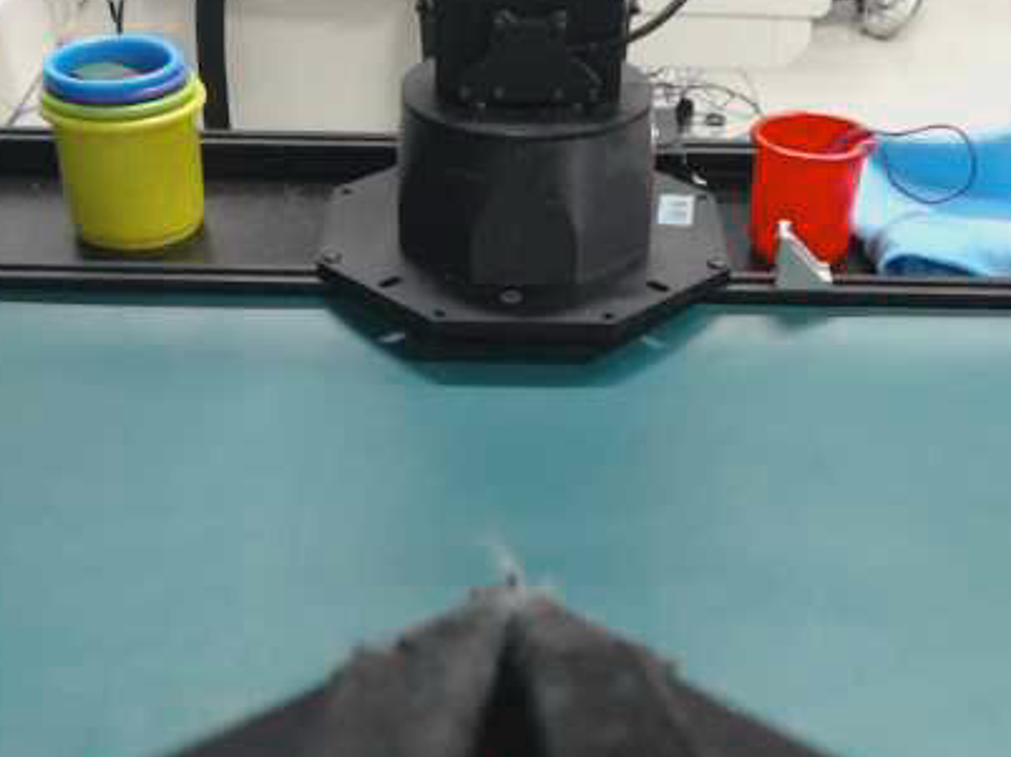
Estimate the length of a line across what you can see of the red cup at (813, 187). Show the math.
True size ≈ 5.6 cm
Opposite edges: (753, 185), (856, 189)
Apparent size = √((856 - 753)² + (189 - 185)²) = 103 px
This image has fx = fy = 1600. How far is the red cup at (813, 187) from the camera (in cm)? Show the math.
Depth = focal length × true size / apparent size = 1600 × 5.6 / 103 = 87.0 cm
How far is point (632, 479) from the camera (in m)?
0.70
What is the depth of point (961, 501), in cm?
68.9
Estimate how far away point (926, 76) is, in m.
2.42
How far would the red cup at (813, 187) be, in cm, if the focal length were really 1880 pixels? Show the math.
Depth = focal length × true size / apparent size = 1880 × 5.6 / 103 = 102.2 cm
